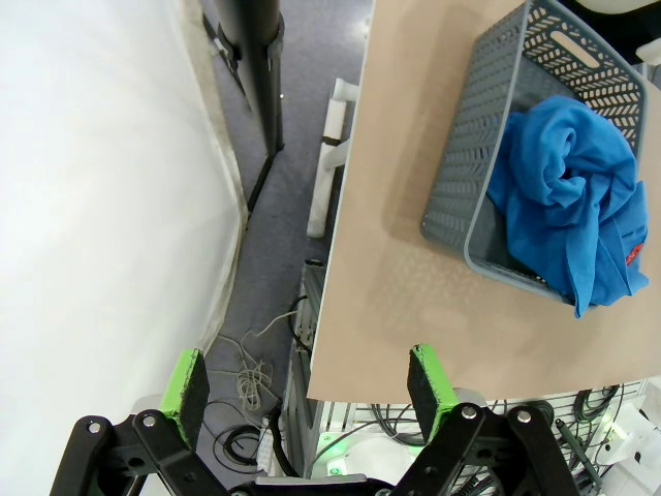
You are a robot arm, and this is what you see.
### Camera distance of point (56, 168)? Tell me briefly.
Close to 11.7 in.

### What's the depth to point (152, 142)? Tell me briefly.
It's roughly 21.9 in from the lens.

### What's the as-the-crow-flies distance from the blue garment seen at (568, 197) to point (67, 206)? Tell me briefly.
20.6 in or so.

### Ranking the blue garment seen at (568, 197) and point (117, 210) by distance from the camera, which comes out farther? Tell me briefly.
Point (117, 210) is further.

